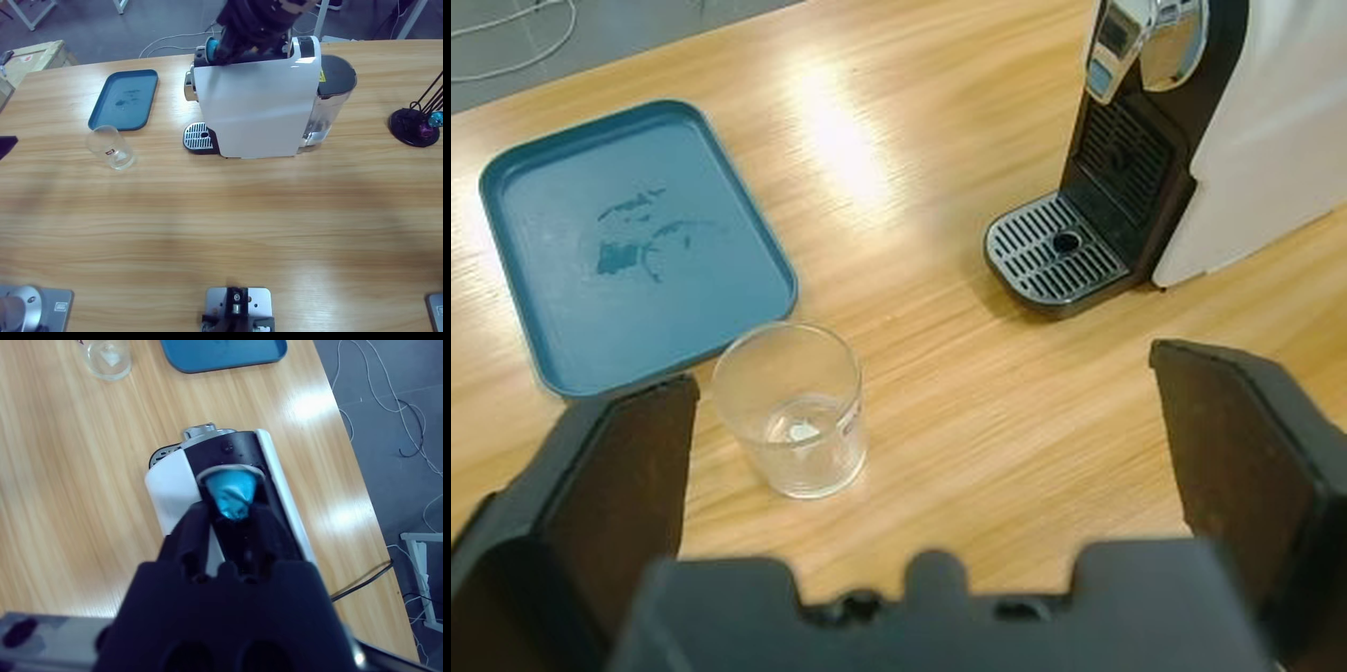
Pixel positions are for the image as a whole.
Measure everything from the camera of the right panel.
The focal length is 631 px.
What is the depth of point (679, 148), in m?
0.49
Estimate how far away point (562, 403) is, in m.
0.39
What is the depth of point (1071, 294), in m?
0.41
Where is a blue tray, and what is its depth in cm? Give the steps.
Location: (630, 245)
Edge pixels: (509, 288), (755, 204)
Apparent size = sqrt((755 - 509)^2 + (288 - 204)^2) = 260 px
Physical size ≈ 17.4 cm
Depth = focal length * physical size / apparent size = 631 * 17.4 / 260 = 42.2 cm
